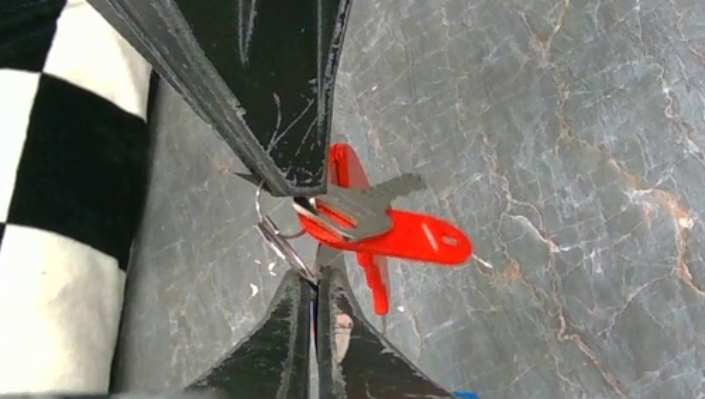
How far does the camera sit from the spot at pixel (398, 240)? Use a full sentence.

Looking through the camera, the spot at pixel (398, 240) is about 15.6 centimetres away.

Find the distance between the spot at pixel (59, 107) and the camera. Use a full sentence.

From the lens, the spot at pixel (59, 107) is about 54.7 centimetres away.

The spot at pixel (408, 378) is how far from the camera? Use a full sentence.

The spot at pixel (408, 378) appears at a camera distance of 8.4 centimetres.

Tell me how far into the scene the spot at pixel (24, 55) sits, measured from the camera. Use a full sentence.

In this image, the depth of the spot at pixel (24, 55) is roughly 54.6 centimetres.

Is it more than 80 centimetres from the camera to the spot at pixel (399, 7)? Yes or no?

No.

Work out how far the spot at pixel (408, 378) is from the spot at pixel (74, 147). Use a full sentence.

A straight line from the spot at pixel (408, 378) to the spot at pixel (74, 147) would be 53.7 centimetres long.

